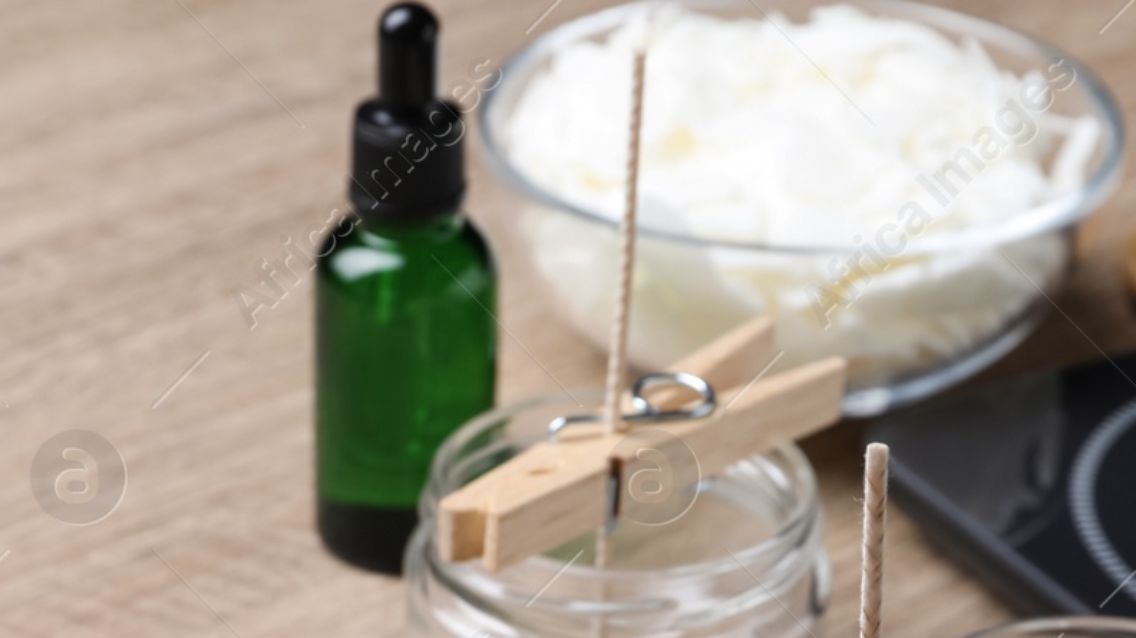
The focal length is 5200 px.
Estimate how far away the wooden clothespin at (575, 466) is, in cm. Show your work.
Endpoints: (437, 547), (845, 361)
True span ≈ 6.5 cm
Span in the image = √((845 − 437)² + (547 − 361)²) = 448 px
Depth = focal length × true span ÷ span in the image = 5200 × 6.5 ÷ 448 = 75.4 cm
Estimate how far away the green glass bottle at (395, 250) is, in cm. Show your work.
Endpoints: (399, 3), (399, 572)
True span ≈ 8.8 cm
Span in the image = 572 − 3 = 569 px
Depth = focal length × true span ÷ span in the image = 5200 × 8.8 ÷ 569 = 80.4 cm
